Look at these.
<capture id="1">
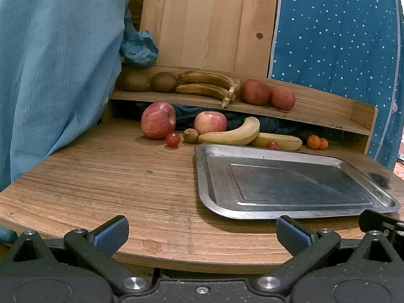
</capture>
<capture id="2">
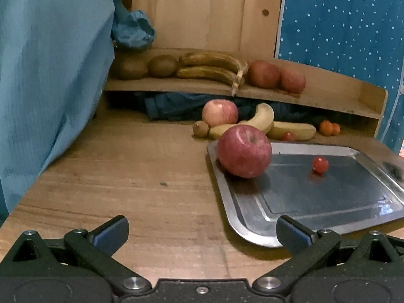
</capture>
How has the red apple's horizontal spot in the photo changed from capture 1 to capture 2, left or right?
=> right
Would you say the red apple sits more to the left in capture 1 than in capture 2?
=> yes
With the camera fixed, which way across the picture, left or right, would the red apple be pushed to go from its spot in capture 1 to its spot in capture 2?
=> right
